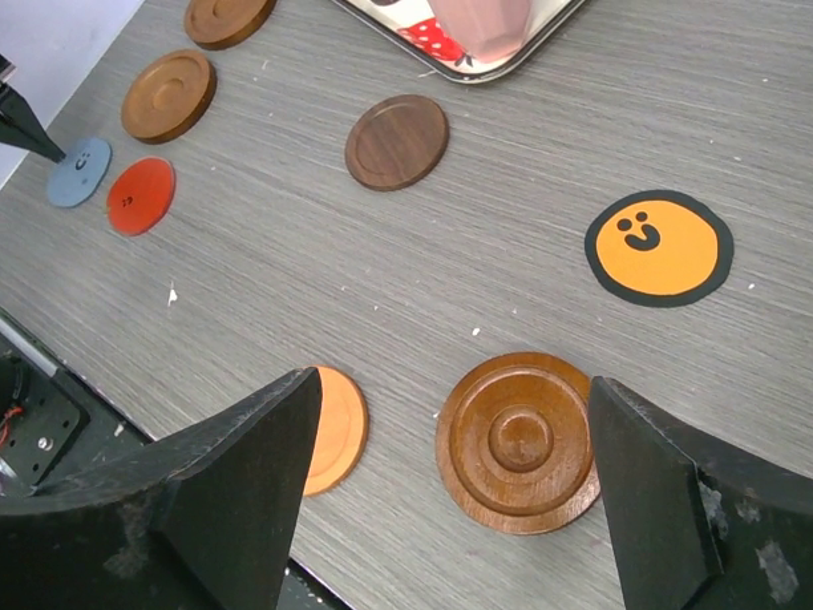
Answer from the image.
- distance from the rimmed brown coaster at (169, 96) to the brown wooden coaster at (517, 468) (mm): 513
- straight-line distance the smiley coaster at (658, 238) to the orange disc at (141, 193) (mm): 471
- nearer item, the rimmed brown coaster at (169, 96) vs the brown wooden coaster at (517, 468): brown wooden coaster
- width across the smiley coaster at (658, 238) (mm): 90
- farther object (the orange disc at (141, 193) | the smiley coaster at (658, 238)): orange disc
